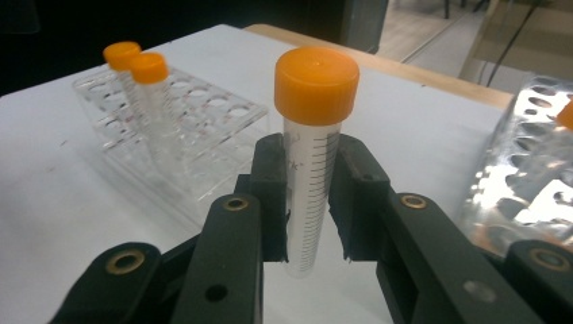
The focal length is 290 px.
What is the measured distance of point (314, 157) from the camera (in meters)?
0.07

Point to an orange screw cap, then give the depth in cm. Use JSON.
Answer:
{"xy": [316, 88], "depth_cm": 6.0}

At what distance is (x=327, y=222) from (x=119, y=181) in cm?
18.9

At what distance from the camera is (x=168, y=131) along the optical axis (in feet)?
0.66

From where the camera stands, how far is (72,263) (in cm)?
20.6

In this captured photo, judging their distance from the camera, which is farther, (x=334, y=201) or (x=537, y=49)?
(x=537, y=49)

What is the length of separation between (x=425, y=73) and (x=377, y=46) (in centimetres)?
174.9

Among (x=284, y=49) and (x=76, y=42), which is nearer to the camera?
(x=284, y=49)

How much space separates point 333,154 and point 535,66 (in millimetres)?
1585

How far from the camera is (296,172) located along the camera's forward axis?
0.08 meters

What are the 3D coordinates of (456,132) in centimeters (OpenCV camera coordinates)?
(19.0, -3.2, 32.6)

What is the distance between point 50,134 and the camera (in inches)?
12.35

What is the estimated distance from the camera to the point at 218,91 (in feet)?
0.81

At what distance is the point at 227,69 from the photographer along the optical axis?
43.3cm

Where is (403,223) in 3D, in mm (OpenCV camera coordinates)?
(26, 14, 64)

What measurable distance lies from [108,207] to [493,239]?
0.27 metres

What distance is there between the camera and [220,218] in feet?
0.22

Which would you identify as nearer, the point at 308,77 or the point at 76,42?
the point at 308,77
